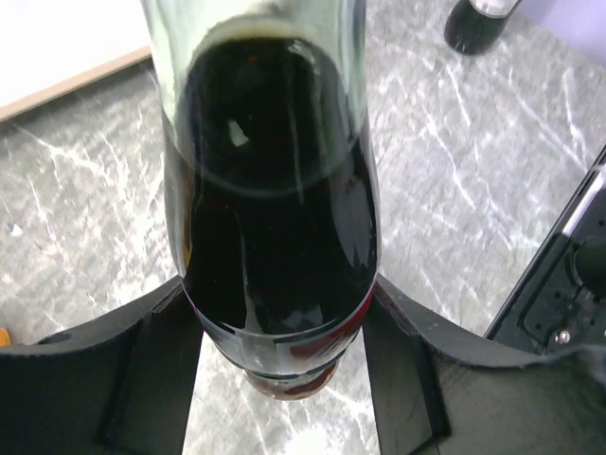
Less than 5.7 centimetres between the lens and the point at (379, 401)? Write 1 for yes and 0 for no.
=> 0
When you look at this photo, can you tell me which of the two, the point at (129, 378) or the point at (361, 375), is positioned farther away from the camera that took it?
=> The point at (361, 375) is the farther one.
Give me the range from the camera to the point at (110, 142).
=> Estimated at 39.0 centimetres.
